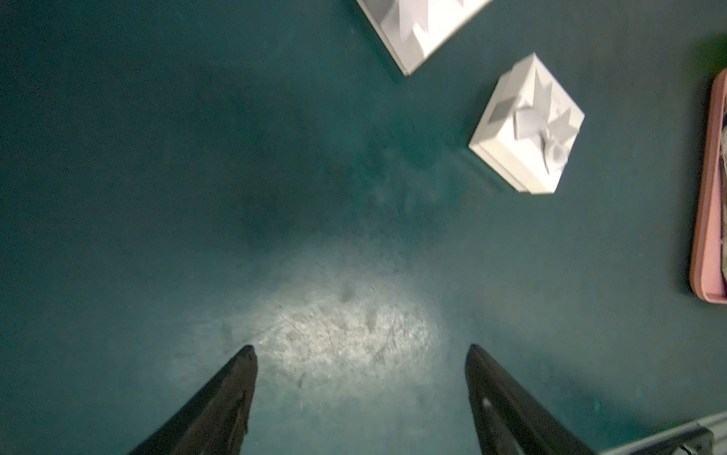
From the viewpoint of this photo, the point at x=359, y=32 is 187 mm away.
Looking through the camera, the point at x=293, y=89 is about 173 mm away.
Measured from the camera, the closer of the point at x=383, y=83 and the point at x=259, y=111 is the point at x=259, y=111.
From the viewpoint of this photo, the point at x=61, y=60 is 135 mm away.
The estimated depth of the point at x=359, y=332 from the camera is 193 mm.
The point at x=325, y=274 has a depth from the camera of 183 mm.
